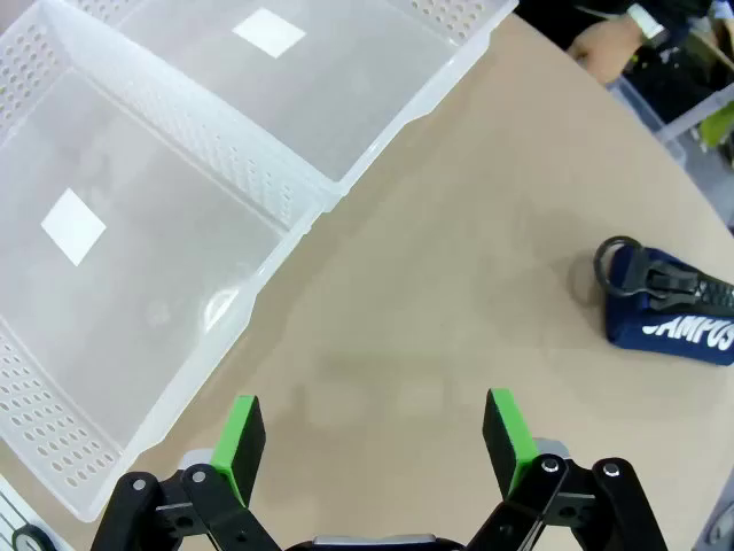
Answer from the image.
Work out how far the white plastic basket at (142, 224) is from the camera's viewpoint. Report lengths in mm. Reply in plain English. The distance between the lens and the white plastic basket at (142, 224) is 248 millimetres.
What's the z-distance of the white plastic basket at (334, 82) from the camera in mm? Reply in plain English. From where the picture was taken, the white plastic basket at (334, 82) is about 284 millimetres away.
